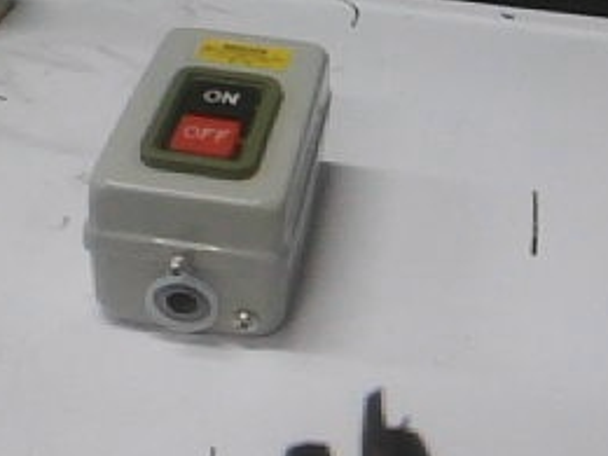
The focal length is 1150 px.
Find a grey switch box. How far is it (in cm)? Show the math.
Pixel: (206, 171)
Opposite edges: (98, 164), (312, 198)
Span in the image = sqrt((312 - 98)^2 + (198 - 164)^2) = 217 px
Physical span ≈ 6.5 cm
Distance from the camera = focal length * physical span / span in the image = 1150 * 6.5 / 217 = 34.4 cm
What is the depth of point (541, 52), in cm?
49.5
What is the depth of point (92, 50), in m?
0.469
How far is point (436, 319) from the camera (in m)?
0.353
